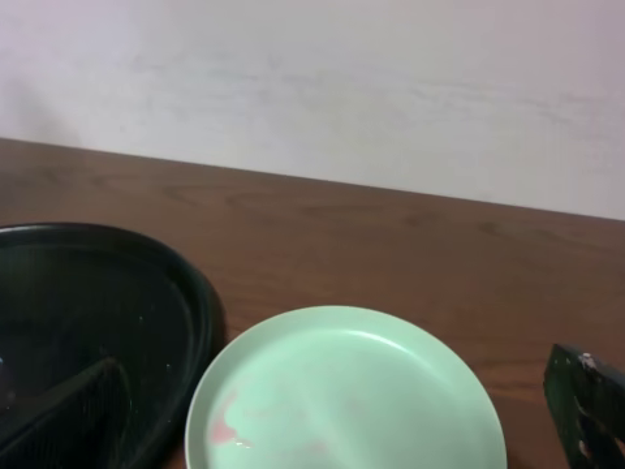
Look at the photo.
gripper pushed 10 inches where it points... still short of the pale turquoise plate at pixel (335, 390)? (Y/N)
N
Which way and how far, horizontally and vertically, to line the fingers up with the pale turquoise plate?
Right: 0.3 inches; down: 5.8 inches
